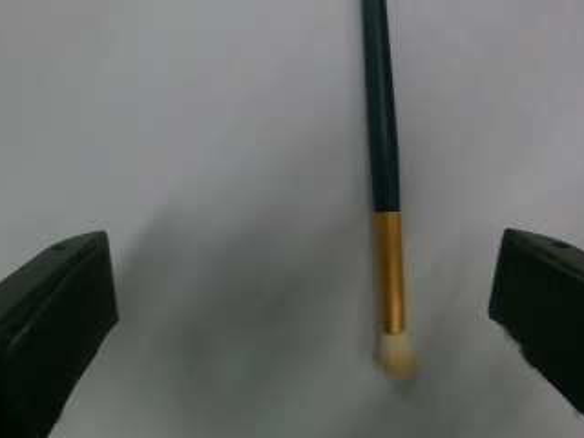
**At which pixel can you see the make-up brush, and how far away, in mm?**
(385, 183), 118 mm

